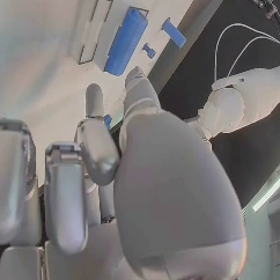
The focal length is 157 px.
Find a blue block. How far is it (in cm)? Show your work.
Pixel: (126, 40)
Edge pixels: (114, 36), (136, 47)
Apparent span = √((136 − 114)² + (47 − 36)²) = 25 px
Real span ≈ 2.5 cm
Distance from the camera = focal length × real span / apparent span = 157 × 2.5 / 25 = 15.7 cm
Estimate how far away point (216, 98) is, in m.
0.321
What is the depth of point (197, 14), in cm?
37.4
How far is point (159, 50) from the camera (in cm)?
33.2
